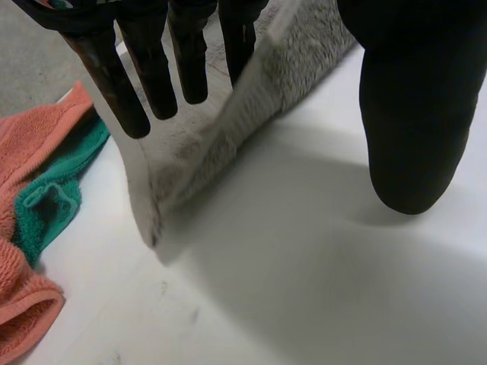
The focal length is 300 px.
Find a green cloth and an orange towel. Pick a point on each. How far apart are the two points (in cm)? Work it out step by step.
Green cloth: pixel (48, 204), depth ≈ 22.1 cm
Orange towel: pixel (31, 134), depth ≈ 26.4 cm
Gap in the image plane ≈ 7.4 cm
Depth gap = 26.4 - 22.1 = 4.3 cm
Total distance = √(gap in the image plane² + depth gap²) = √(7.4² + 4.3²) = 8.6 cm
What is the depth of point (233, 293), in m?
0.13
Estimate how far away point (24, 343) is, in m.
0.15
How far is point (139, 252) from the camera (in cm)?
16.3
